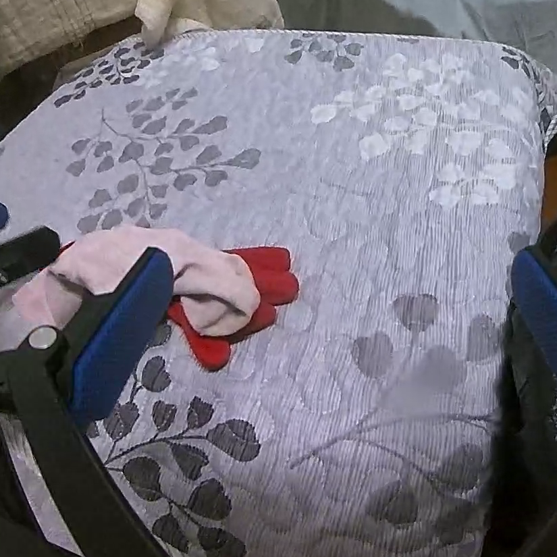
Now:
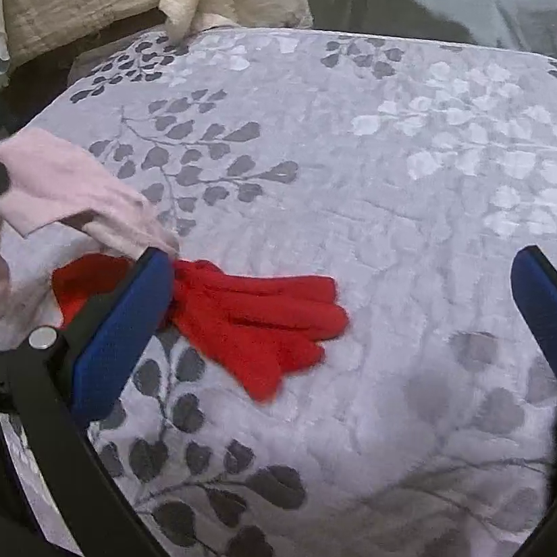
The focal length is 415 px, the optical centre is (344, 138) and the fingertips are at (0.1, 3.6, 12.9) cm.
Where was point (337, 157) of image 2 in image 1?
[297, 143]
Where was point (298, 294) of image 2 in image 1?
[255, 264]
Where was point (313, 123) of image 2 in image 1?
[276, 114]
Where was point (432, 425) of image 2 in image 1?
[376, 380]
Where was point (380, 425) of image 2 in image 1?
[328, 381]
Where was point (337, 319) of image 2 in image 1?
[290, 286]
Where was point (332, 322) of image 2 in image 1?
[285, 288]
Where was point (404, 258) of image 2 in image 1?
[353, 230]
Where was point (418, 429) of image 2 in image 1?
[362, 384]
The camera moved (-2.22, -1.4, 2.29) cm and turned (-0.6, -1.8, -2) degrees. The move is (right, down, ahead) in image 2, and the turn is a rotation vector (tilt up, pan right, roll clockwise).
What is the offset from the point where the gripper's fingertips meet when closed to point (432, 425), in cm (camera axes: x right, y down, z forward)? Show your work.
Match in image 1: (376, 380)
Lens distortion: too large to triangulate
Depth by eye ≈ 14.7 cm
Right of the camera ≈ 3.9 cm
Down from the camera ≈ 12.6 cm
From the fingertips = (right, down, depth) - fingertips = (3.9, 12.6, 14.7) - (0.1, 3.6, 12.9) = (3.8, 9.0, 1.8) cm
Would closing now pinch that exact spot? no
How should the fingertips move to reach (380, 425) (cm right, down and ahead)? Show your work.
Match in image 1: (328, 381)
Lens distortion: too large to triangulate
Depth by eye ≈ 15.1 cm
Right of the camera ≈ 1.6 cm
Down from the camera ≈ 12.7 cm
From the fingertips = (right, down, depth) - fingertips = (1.6, 12.7, 15.1) - (0.1, 3.6, 12.9) = (1.5, 9.1, 2.2) cm
Would closing now pinch that exact spot? no
